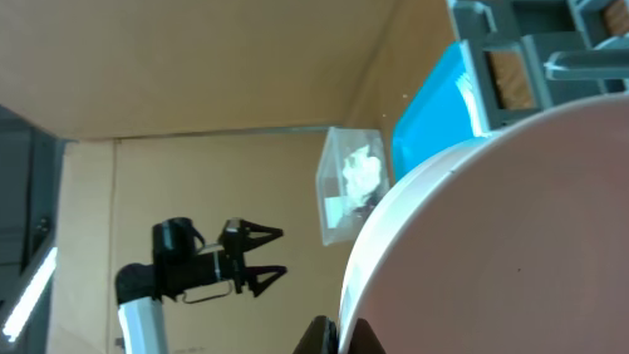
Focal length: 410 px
<question>Give me the depth of point (21, 207).
Options: 36cm | 149cm | 74cm | 301cm</question>
<answer>301cm</answer>
<question>How far would I have to move to get from point (527, 187) to point (80, 192) in a straight line?
Options: 77cm | 131cm | 223cm</question>
<answer>131cm</answer>
<question>From point (202, 136), how far is point (397, 29)?
Options: 53cm | 37cm | 26cm | 76cm</question>
<answer>76cm</answer>
